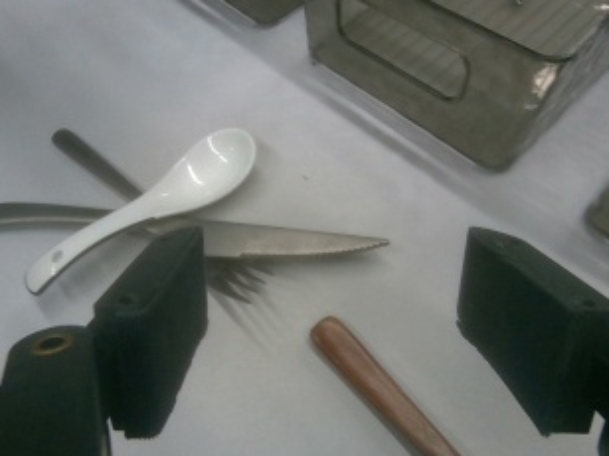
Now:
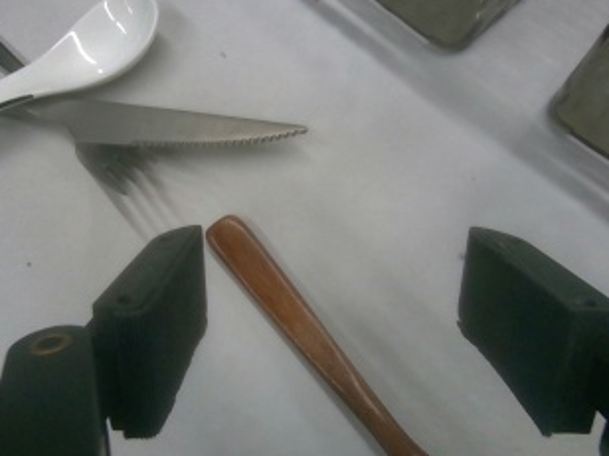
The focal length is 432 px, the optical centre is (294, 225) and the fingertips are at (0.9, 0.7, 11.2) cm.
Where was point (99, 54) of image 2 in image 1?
[208, 181]
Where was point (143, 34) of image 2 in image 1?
[243, 163]
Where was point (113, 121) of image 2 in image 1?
[222, 237]
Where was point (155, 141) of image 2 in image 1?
[261, 253]
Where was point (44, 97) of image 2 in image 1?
[163, 218]
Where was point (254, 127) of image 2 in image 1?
[344, 241]
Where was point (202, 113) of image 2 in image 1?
[298, 229]
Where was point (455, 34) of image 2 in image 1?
[498, 158]
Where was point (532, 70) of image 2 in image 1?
[566, 186]
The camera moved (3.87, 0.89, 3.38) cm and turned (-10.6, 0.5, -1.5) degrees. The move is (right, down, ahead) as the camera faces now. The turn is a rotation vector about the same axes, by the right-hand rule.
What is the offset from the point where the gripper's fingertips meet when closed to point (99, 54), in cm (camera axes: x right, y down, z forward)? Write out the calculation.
Match in image 1: (208, 181)
Lens distortion: small
Corrected for the turn = (208, 181) rotated by (10.6, -0.5, 1.5) degrees = (203, 95)
Parallax in x = 203 - 99 = 104 px
Pixels from centre = 203 - 294 = -91 px
Depth = (focal length * move right - pixels from centre * move ahead) / parallax = (432 * 3.87 - (-91) * 3.38) / 104 = (1671.84 - (-307.58)) / 104 = 1979.42 / 104 = 19.0 cm
Right of the camera = (x - centre x) * depth / focal length = (99 - 294) * 19.0 / 432 = -8.6 cm
Down from the camera = (y - centre y) * depth / focal length = (54 - 225) * 19.0 / 432 = -7.5 cm
From the fingertips = (right, down, depth) - fingertips = (-8.6, -7.5, 19.0) - (0.9, 0.7, 11.2) = (-9.5, -8.2, 7.8) cm
If I closed now, would that point be between the fingertips? no
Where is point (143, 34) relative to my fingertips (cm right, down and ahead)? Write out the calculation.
Match in image 1: (243, 163)
Lens distortion: small
Corrected for the turn = (243, 163) rotated by (10.6, -0.5, 1.5) degrees = (240, 77)
Parallax in x = 240 - 143 = 97 px
Pixels from centre = 240 - 294 = -54 px
Depth = (focal length * move right - pixels from centre * move ahead) / parallax = (432 * 3.87 - (-54) * 3.38) / 97 = (1671.84 - (-182.52)) / 97 = 1854.36 / 97 = 19.1 cm
Right of the camera: about -6.7 cm
Down from the camera: about -8.6 cm
From the fingertips = (right, down, depth) - fingertips = (-6.7, -8.6, 19.1) - (0.9, 0.7, 11.2) = (-7.6, -9.3, 7.9) cm
If I closed now, would that point be between the fingertips? no
